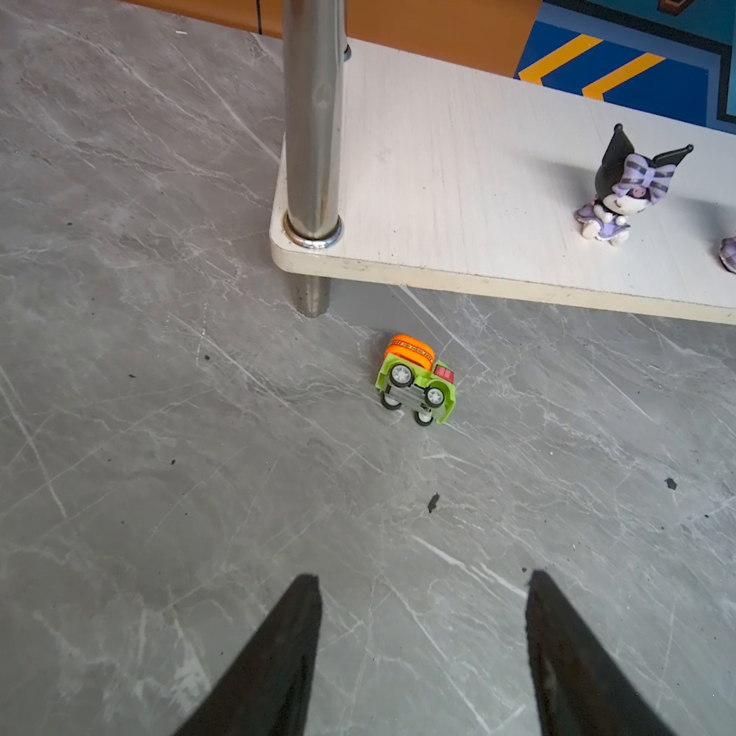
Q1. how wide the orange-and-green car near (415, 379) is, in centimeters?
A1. Around 4.6 centimeters

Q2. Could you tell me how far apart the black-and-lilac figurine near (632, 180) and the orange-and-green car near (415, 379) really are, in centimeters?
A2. Around 15.9 centimeters

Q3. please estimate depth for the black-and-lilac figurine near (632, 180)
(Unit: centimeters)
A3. Around 22.9 centimeters

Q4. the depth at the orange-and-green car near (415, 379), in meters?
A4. Around 0.236 meters

